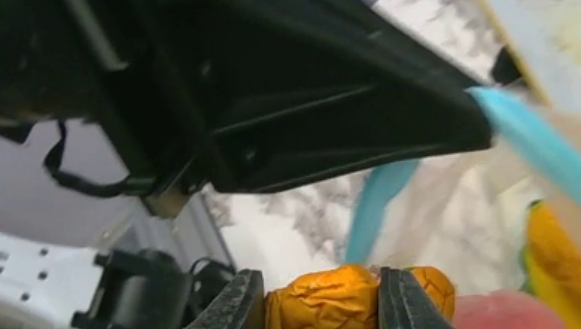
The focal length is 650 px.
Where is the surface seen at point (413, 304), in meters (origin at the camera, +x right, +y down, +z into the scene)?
(0.023, 0.026, 0.115)

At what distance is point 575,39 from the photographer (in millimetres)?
441

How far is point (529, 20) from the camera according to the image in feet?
1.639

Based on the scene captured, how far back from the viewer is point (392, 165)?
0.198 m

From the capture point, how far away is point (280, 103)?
0.185m

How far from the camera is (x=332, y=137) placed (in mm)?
190

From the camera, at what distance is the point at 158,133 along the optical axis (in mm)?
196

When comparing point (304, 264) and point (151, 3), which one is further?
point (304, 264)

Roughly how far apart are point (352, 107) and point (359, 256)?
58mm

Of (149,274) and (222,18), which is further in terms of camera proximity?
(149,274)

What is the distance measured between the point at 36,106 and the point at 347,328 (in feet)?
0.429

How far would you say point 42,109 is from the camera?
0.696 ft

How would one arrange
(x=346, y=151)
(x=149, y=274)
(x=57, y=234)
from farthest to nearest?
(x=57, y=234) → (x=149, y=274) → (x=346, y=151)

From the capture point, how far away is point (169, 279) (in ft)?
1.629

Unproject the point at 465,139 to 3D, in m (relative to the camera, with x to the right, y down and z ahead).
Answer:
(0.049, -0.007, 0.175)

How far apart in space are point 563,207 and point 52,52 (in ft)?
0.458

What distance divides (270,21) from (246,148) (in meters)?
0.046

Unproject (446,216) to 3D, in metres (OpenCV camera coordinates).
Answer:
(0.126, 0.042, 0.507)

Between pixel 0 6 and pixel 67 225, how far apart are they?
625 mm

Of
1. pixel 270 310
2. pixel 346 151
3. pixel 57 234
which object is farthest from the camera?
pixel 57 234

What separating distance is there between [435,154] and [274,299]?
0.070 m

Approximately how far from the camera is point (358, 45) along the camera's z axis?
6.68 inches

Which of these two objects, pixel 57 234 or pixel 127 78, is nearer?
pixel 127 78
